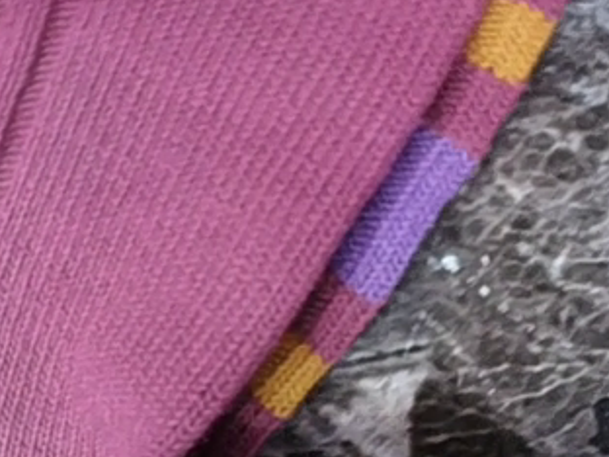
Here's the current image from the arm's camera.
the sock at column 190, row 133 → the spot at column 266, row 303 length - 2.4 cm
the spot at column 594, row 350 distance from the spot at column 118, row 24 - 7.8 cm
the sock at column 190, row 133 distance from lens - 8.4 cm
